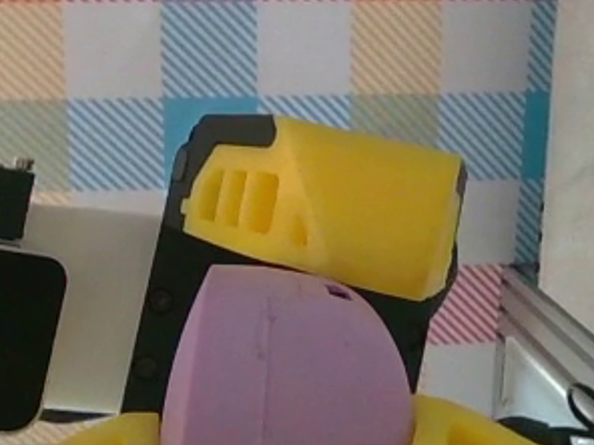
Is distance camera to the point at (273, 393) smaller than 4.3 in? Yep
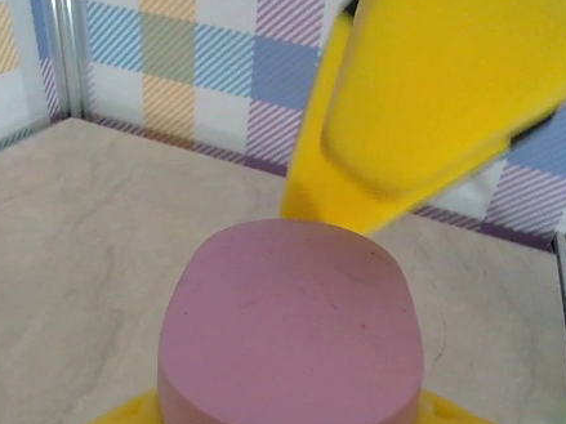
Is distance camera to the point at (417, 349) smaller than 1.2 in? Nope
